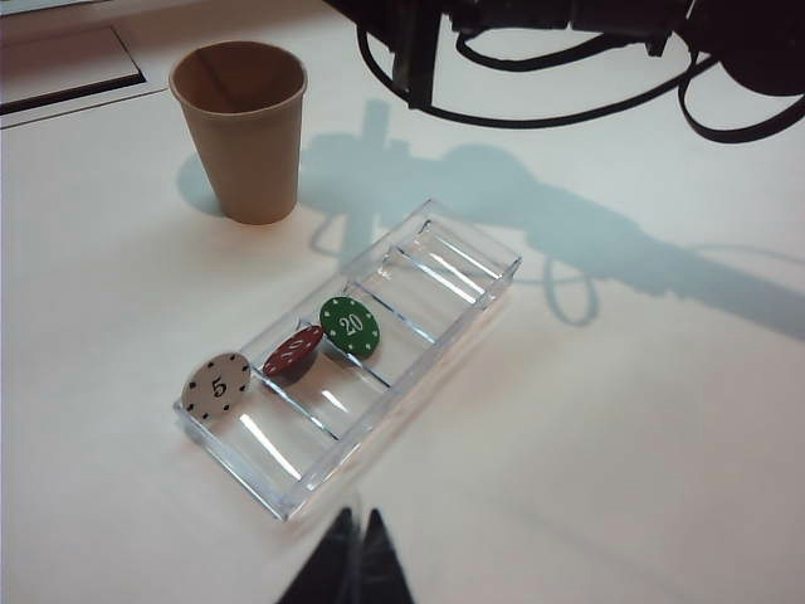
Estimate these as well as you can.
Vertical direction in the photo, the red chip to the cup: up.
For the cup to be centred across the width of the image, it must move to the right.
